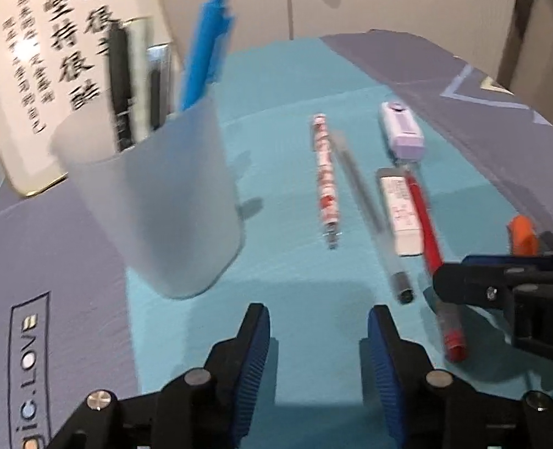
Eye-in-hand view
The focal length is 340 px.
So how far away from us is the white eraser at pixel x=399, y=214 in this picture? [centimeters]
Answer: 18.3 cm.
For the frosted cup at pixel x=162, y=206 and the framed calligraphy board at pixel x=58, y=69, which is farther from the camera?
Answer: The framed calligraphy board.
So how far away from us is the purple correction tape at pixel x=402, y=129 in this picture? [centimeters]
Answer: 22.4 cm.
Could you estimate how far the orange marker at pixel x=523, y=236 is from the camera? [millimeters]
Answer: 162 mm.
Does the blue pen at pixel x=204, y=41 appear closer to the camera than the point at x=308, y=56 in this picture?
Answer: Yes.
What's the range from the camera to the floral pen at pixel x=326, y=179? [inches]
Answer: 8.3 in.
